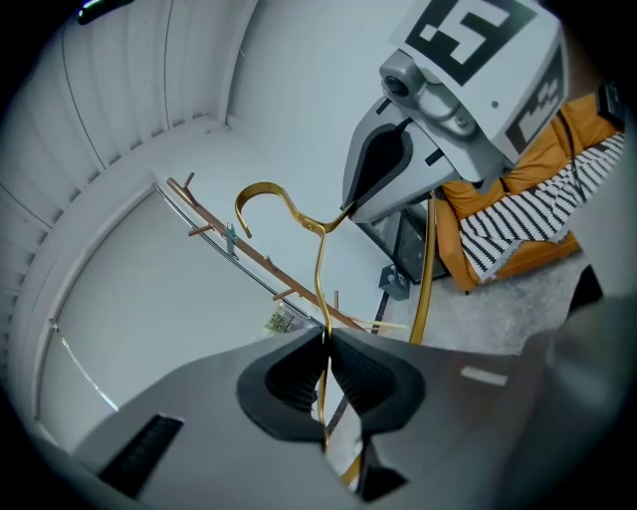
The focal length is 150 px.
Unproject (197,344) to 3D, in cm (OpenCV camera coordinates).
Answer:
(-91.4, 67.1, 83.8)

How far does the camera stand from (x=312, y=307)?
4.275 ft

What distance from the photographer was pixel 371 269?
1.58m

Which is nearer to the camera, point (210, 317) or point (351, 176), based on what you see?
point (351, 176)

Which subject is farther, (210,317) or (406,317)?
(406,317)

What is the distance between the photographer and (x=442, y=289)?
1.07 metres

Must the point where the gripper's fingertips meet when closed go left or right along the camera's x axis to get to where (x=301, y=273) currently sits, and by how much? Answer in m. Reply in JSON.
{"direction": "left", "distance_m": 0.160}

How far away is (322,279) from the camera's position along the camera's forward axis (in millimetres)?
1276

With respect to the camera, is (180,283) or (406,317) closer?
(180,283)

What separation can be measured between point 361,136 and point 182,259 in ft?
4.70

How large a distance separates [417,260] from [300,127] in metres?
1.70

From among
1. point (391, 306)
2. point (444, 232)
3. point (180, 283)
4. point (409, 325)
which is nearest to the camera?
point (444, 232)

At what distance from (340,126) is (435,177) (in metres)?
1.43

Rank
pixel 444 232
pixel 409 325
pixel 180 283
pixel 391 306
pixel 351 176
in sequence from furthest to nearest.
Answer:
pixel 391 306 → pixel 409 325 → pixel 180 283 → pixel 444 232 → pixel 351 176

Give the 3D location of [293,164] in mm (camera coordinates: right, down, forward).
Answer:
(-288, -963, 1460)

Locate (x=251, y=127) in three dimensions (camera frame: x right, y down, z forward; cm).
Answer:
(-75.4, -140.2, 127.1)

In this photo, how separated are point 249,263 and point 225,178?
0.80 m

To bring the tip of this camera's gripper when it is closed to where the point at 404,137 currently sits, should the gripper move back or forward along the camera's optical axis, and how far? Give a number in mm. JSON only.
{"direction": "back", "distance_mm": 22}

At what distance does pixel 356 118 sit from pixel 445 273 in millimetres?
1505

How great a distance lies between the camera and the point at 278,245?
3.868 ft

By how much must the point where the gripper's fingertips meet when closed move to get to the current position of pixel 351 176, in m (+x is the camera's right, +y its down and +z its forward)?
(0.024, -0.132, 0.030)

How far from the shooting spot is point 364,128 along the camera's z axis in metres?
0.12

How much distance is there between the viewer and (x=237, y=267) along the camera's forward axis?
1.17m

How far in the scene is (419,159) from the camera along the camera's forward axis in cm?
8.2

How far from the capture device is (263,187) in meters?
0.14

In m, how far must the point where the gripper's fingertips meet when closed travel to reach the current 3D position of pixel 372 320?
1.51

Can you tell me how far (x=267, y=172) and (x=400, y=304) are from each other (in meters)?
1.88
